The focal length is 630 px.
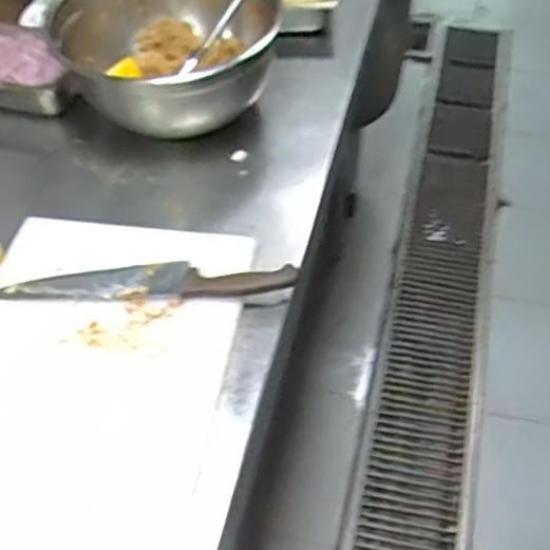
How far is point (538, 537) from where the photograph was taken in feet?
5.087

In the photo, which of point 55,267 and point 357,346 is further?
point 357,346

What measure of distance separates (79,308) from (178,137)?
0.353 m

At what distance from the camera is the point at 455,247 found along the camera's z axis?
7.315 feet

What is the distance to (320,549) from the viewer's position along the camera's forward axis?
1.390 metres

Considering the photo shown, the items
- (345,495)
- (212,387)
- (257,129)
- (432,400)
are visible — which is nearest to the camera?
(212,387)

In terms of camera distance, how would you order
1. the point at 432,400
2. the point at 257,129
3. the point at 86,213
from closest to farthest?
the point at 86,213 → the point at 257,129 → the point at 432,400

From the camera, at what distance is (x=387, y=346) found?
6.060 feet

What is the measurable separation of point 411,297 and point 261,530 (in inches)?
36.50

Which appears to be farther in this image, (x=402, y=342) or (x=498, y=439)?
(x=402, y=342)

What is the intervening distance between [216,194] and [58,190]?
0.229m

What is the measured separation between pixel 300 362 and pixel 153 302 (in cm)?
95.5

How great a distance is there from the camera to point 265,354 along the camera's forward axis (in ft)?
2.377

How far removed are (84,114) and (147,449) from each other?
63.5 cm

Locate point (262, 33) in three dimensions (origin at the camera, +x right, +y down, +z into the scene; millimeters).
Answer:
(-18, -386, 1078)

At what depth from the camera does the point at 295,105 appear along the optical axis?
42.53 inches

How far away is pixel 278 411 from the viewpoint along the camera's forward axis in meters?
1.597

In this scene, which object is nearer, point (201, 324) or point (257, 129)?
point (201, 324)

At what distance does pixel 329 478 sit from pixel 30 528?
1017 millimetres

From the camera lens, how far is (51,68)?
1.088 m

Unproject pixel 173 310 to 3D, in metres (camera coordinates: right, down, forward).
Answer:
(-0.119, 0.044, 0.752)

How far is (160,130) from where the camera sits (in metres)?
0.993

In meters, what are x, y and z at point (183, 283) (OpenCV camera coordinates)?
(-0.111, 0.012, 0.776)
